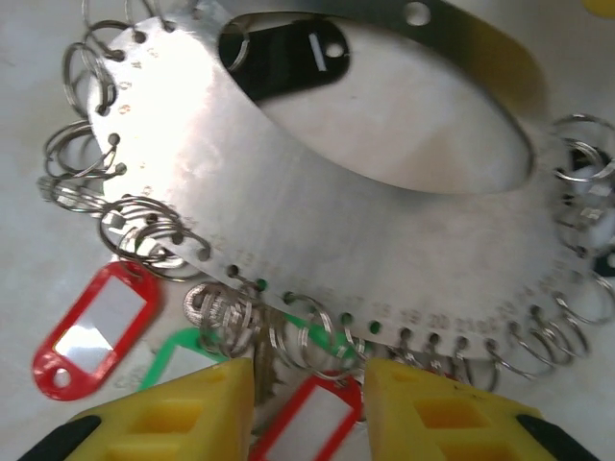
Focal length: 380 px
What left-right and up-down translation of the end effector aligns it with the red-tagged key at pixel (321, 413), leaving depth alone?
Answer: 0.4 cm to the right, 3.5 cm down
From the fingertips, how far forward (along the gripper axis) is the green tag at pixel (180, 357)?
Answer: about 2.3 cm
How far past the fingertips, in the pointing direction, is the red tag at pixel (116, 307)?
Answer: about 2.9 cm
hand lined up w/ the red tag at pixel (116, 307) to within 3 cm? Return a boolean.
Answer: false
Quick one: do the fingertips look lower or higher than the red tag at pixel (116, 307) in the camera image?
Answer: lower
